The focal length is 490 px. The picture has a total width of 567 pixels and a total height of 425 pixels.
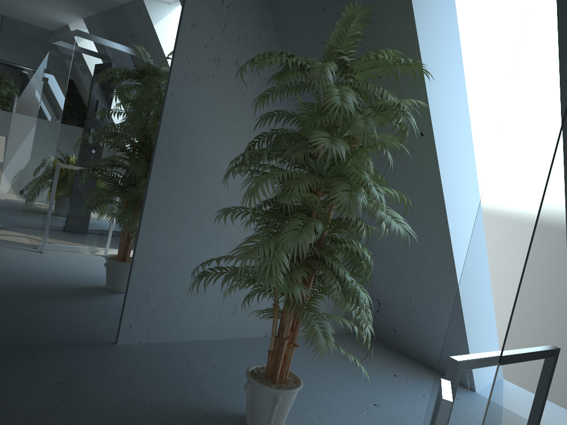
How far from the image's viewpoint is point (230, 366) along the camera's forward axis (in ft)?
9.94

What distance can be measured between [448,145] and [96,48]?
1.98 m

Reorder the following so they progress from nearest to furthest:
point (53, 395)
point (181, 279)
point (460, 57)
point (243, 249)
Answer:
point (243, 249)
point (53, 395)
point (460, 57)
point (181, 279)

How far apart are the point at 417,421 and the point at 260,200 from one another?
1.81 m

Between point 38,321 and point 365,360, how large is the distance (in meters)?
2.25

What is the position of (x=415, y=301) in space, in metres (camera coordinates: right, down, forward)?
(0.95, 0.64, 3.54)

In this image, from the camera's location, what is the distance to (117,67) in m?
2.68

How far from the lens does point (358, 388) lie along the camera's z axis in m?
3.14

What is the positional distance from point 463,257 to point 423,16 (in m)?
1.47

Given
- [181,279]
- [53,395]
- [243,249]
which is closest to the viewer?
[243,249]

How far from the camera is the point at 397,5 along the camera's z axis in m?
2.41

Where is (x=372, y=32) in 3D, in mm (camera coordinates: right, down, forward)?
(476, -957, 2614)

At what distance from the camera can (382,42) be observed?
8.52ft

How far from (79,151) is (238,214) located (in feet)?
3.64

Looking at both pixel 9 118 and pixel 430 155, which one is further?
pixel 430 155

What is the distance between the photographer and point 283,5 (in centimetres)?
304

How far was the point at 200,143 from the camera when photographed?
10.0 feet

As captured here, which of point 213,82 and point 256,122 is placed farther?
point 256,122

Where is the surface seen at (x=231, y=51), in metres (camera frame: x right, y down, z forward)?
(-0.32, -1.01, 3.06)

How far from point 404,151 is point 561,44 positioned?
228cm

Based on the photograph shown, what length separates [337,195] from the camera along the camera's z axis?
6.25 feet

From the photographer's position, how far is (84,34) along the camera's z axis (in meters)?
2.55

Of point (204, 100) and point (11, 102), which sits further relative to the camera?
point (204, 100)
